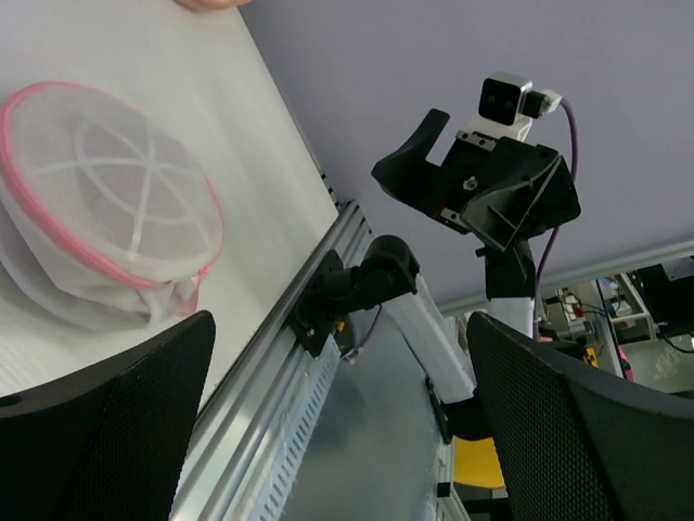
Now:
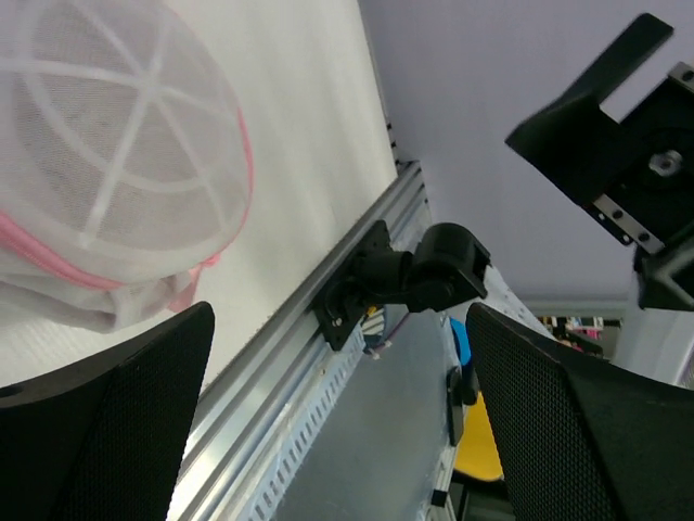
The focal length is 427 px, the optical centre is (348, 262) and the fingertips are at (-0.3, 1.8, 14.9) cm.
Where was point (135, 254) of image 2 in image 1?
[160, 263]
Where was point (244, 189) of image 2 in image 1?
[218, 222]
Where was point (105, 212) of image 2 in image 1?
[140, 238]
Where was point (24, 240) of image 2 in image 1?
[98, 258]
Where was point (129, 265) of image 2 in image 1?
[158, 270]
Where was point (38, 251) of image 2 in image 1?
[107, 264]
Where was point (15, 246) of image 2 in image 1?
[95, 262]
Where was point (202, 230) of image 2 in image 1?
[196, 248]
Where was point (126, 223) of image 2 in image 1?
[152, 244]
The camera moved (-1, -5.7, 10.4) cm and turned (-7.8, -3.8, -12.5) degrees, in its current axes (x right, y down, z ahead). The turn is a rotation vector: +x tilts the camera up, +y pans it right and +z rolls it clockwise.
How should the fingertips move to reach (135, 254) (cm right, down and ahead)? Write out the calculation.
Match in image 1: (160, 263)
Lens distortion: small
With the camera's turn undone = (160, 263) rotated by (7.8, 3.8, 12.5) degrees = (201, 168)
Disparity in y = 168 - 254 = -86 px
Pixels from centre = 168 - 262 = -94 px
Depth = (focal length · move down - pixels from centre · move ahead) / disparity = (427 · (-5.7) - (-94) · 10.4) / (-86) = (-2433.9 - (-977.6)) / (-86) = -1456.3 / (-86) = 16.9 cm
Right of the camera = (x - centre x) · depth / focal length = (135 - 348) · 16.9 / 427 = -8.4 cm
Down from the camera = (y - centre y) · depth / focal length = (254 - 262) · 16.9 / 427 = -0.3 cm
From the fingertips = (right, down, depth) - fingertips = (-8.4, -0.3, 16.9) - (-0.3, 1.8, 14.9) = (-8.1, -2.1, 2.0) cm
Would closing now pinch that exact spot? no
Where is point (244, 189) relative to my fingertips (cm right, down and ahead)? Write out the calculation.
Match in image 1: (218, 222)
Lens distortion: small
With the camera's turn undone = (218, 222) rotated by (7.8, 3.8, 12.5) degrees = (263, 139)
Disparity in y = 139 - 189 = -50 px
Pixels from centre = 139 - 262 = -123 px
Depth = (focal length · move down - pixels from centre · move ahead) / disparity = (427 · (-5.7) - (-123) · 10.4) / (-50) = (-2433.9 - (-1279.2)) / (-50) = -1154.7 / (-50) = 23.1 cm
Right of the camera = (x - centre x) · depth / focal length = (244 - 348) · 23.1 / 427 = -5.6 cm
Down from the camera = (y - centre y) · depth / focal length = (189 - 262) · 23.1 / 427 = -3.9 cm
From the fingertips = (right, down, depth) - fingertips = (-5.6, -3.9, 23.1) - (-0.3, 1.8, 14.9) = (-5.3, -5.7, 8.2) cm
Would closing now pinch that exact spot? no
